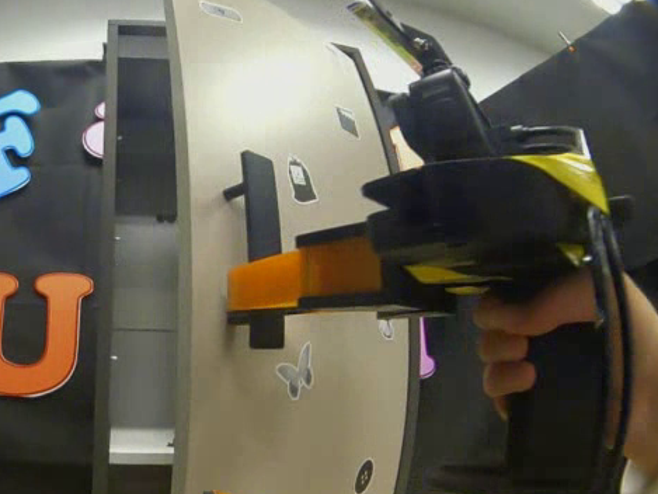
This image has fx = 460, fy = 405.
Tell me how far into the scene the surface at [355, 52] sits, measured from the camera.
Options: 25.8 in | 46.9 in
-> 25.8 in
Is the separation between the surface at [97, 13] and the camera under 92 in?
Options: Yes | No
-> Yes
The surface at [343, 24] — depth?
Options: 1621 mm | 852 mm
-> 1621 mm
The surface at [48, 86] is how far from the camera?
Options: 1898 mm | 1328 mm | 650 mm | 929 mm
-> 929 mm
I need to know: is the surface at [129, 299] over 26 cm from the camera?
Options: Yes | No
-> Yes
